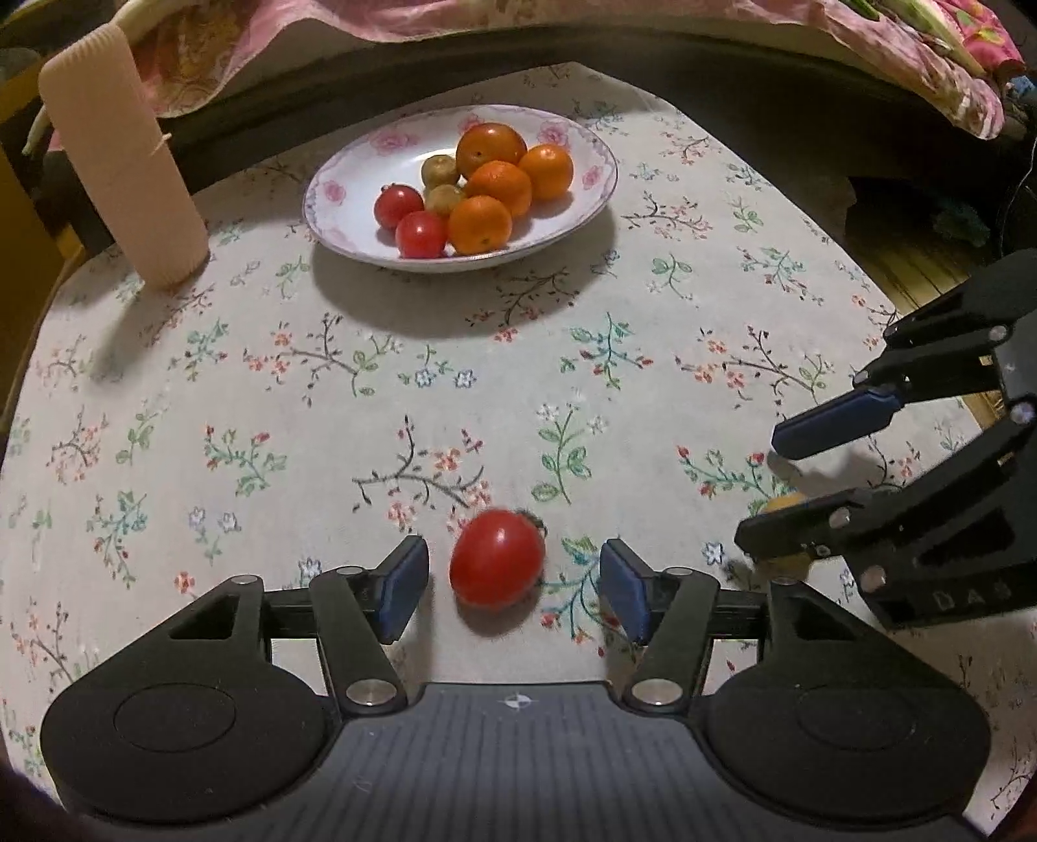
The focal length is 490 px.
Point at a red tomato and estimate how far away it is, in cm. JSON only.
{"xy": [498, 554], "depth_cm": 14.5}
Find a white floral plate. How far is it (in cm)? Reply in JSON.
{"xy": [343, 191], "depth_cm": 26.0}
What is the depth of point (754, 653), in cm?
15.2
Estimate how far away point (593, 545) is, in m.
0.176
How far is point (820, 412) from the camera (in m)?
0.157
